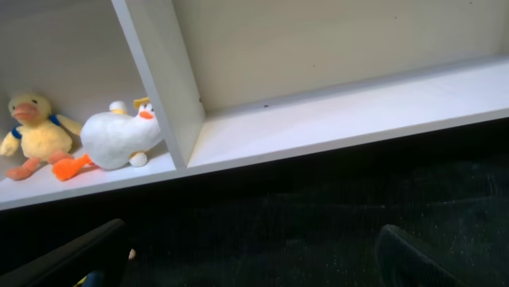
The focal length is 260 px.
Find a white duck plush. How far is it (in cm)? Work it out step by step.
Position in the image: (121, 135)
Edges: (99, 113), (110, 169)
Apparent size = sqrt((110 - 99)**2 + (169 - 113)**2) = 57 px
Real size ~ 7.5 cm
Depth = focal length * real size / apparent size = 260 * 7.5 / 57 = 34.2 cm
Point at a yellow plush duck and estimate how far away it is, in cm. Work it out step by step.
Position in the image: (44, 139)
Edges: (33, 173), (48, 100)
Apparent size = sqrt((48 - 33)**2 + (173 - 100)**2) = 75 px
Real size ~ 12.2 cm
Depth = focal length * real size / apparent size = 260 * 12.2 / 75 = 42.3 cm
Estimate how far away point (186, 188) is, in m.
0.437
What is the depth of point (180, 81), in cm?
36.6
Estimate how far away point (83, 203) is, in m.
0.472
